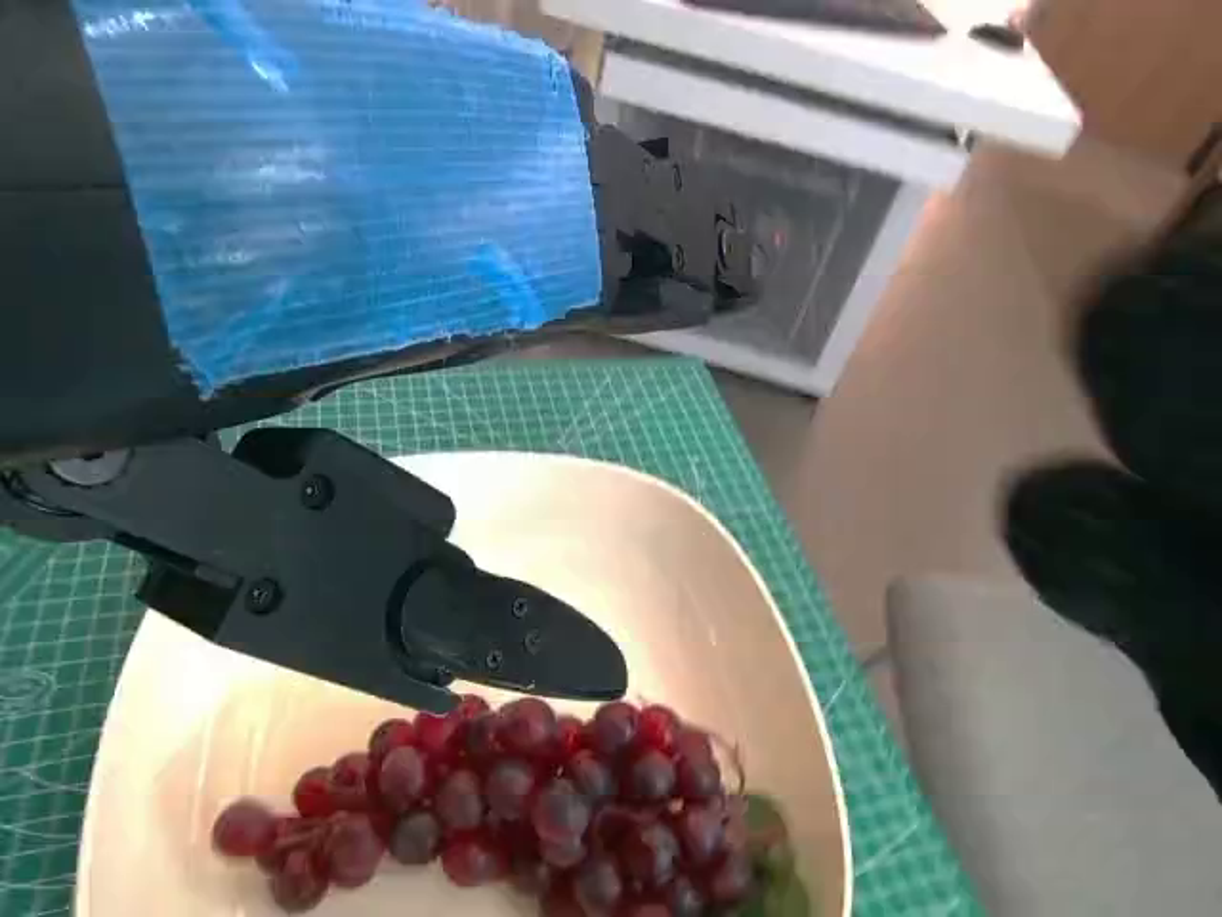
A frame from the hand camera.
What does the grape @ (243,830) measure across (metres)? No need to be exact. -> 0.02
What's the 3D distance the plate @ (210,725) to the grape @ (243,830) (metres)? No need to be exact. -> 0.04
Tell me the distance from the viewpoint to the grape @ (243,830). Report lengths in metres. No need to be exact. -> 0.25
